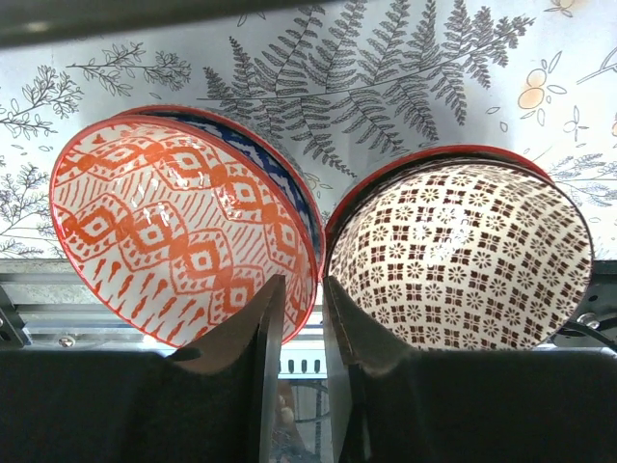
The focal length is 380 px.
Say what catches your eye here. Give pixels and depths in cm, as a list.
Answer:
- brown bowl (463, 255): 19.8 cm
- blue-rimmed bowl (281, 169): 14.5 cm
- orange bowl (184, 232): 18.8 cm

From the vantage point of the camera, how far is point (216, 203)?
0.615ft

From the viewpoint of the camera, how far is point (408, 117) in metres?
0.200

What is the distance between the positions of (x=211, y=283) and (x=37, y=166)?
127 millimetres

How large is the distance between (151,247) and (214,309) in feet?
0.142

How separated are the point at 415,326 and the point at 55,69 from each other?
0.743 feet

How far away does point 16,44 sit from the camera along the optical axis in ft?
0.579

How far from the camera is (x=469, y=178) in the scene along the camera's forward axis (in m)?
0.171

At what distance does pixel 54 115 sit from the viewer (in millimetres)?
196

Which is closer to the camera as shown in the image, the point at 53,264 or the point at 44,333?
the point at 53,264

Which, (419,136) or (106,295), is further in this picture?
(419,136)

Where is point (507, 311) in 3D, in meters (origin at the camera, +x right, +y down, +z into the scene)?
(0.100, 0.037, 0.188)

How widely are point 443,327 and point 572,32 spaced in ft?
0.518

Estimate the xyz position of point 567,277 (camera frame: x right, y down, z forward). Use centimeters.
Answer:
(11.4, 1.8, 16.4)

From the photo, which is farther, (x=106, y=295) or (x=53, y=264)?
(x=53, y=264)

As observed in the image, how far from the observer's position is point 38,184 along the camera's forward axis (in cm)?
21.9

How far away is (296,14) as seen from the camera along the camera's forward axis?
17.2 centimetres

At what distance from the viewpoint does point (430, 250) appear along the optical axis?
0.202 meters
